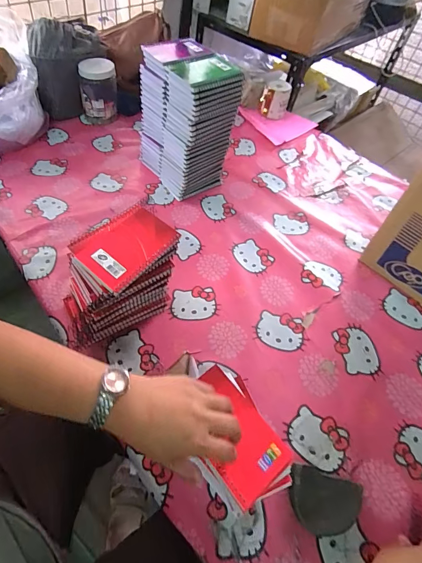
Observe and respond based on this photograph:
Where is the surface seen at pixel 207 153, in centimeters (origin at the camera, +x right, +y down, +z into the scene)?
(-0.9, -28.8, 75.1)

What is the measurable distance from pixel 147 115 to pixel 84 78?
262 millimetres

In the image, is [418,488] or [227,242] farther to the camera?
[227,242]

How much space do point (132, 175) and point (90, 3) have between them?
0.598 meters

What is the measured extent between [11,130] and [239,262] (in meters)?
0.634

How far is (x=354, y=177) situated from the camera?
926 mm

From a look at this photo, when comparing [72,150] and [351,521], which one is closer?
[351,521]

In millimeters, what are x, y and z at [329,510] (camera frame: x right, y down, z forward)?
(144, 277, 504)

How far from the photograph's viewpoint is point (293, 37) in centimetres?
98.0

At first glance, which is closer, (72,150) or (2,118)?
(2,118)

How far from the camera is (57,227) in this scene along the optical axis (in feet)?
2.347

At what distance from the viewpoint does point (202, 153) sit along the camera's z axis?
0.735m

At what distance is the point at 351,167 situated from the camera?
95.0cm

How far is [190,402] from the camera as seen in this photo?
38.4cm

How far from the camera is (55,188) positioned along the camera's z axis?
2.573ft

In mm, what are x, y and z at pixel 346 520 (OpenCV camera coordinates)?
(160, 282, 497)

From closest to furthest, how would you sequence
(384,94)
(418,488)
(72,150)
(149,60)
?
(418,488) < (149,60) < (72,150) < (384,94)

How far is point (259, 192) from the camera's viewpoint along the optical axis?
864 millimetres

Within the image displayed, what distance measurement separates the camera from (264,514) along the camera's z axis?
0.504 meters

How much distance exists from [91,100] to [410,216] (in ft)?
2.660

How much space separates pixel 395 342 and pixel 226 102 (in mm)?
542

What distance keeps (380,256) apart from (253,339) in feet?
1.029

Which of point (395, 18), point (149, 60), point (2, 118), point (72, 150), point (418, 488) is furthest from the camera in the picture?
point (395, 18)
